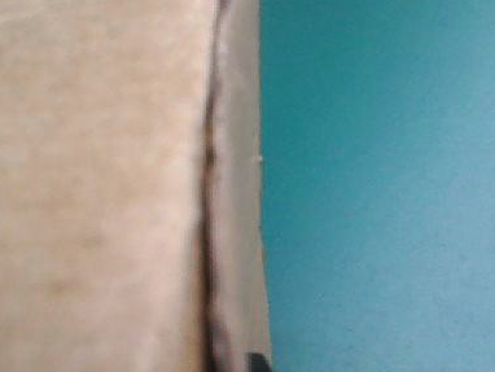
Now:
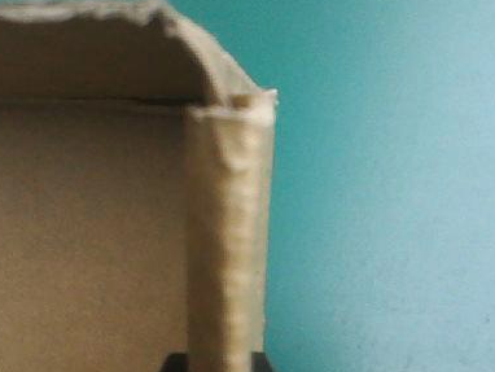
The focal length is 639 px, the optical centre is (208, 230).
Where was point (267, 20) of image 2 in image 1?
out of view
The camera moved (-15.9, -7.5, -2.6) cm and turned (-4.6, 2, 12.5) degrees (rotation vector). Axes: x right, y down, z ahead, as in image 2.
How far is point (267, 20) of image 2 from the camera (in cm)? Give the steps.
Match in image 1: out of view, so can't triangulate
Depth ≈ 38.9 cm
